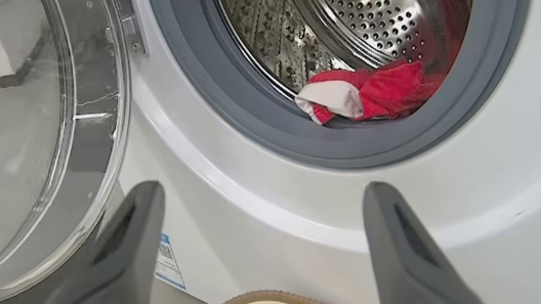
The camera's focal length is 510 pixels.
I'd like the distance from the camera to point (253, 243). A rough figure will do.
approximately 567mm
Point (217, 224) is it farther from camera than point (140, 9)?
yep
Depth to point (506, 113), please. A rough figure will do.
approximately 354mm
